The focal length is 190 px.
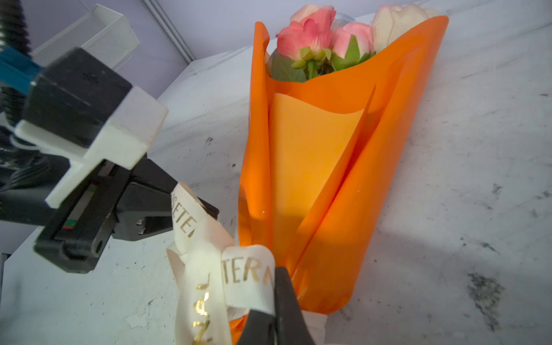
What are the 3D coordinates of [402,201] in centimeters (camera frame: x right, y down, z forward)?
(10.9, 2.7, 16.2)

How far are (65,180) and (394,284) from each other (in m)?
0.222

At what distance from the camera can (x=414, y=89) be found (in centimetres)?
15.7

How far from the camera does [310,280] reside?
0.380 feet

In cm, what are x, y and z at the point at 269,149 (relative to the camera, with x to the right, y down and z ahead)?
(-0.3, -1.4, 17.5)

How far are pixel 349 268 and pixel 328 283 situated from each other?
0.054ft

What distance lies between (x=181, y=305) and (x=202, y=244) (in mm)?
27

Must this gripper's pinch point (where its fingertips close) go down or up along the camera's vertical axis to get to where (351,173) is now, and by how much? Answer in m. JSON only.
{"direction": "up", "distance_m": 0.046}

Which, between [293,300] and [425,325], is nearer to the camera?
[293,300]

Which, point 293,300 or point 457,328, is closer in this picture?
point 293,300

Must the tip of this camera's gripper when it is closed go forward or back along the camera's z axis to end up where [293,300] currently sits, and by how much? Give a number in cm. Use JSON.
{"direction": "back", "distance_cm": 2.3}

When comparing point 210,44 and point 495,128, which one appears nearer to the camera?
point 495,128

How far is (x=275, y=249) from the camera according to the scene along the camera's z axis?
136 millimetres

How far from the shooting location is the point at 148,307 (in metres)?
0.210

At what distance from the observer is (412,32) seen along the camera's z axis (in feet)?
0.611

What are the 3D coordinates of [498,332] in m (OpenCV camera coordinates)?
(0.124, 0.086, 0.107)

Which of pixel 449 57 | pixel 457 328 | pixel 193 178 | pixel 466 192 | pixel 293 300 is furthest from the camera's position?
pixel 193 178

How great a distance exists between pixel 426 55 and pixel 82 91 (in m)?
0.235

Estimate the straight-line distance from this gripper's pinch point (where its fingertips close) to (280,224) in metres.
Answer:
0.051

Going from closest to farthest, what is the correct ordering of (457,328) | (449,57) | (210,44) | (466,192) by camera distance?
(457,328)
(466,192)
(449,57)
(210,44)

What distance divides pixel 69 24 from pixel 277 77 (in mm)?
610

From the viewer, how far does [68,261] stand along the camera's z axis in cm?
13.1

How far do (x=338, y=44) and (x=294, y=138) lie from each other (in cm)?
13.6

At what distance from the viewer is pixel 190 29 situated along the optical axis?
63.1 cm

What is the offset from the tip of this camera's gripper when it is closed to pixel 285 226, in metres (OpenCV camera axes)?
(0.011, -0.010, 0.048)

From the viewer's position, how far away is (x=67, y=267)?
0.135m

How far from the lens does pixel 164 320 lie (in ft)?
0.635
